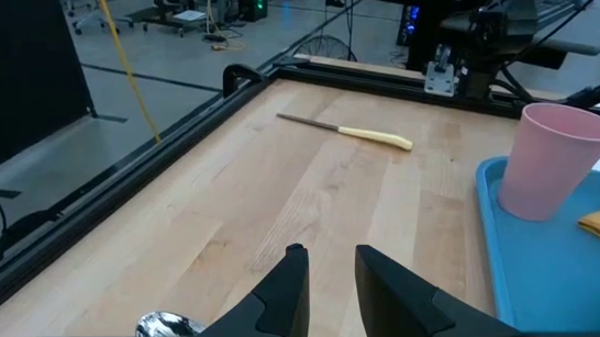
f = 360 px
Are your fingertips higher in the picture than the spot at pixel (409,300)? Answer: Yes.
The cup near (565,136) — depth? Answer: 31.5 cm.
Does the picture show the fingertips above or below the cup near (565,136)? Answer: Below.
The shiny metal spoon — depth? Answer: 24.2 cm.
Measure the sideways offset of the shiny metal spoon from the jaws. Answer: 10.4 cm to the left.
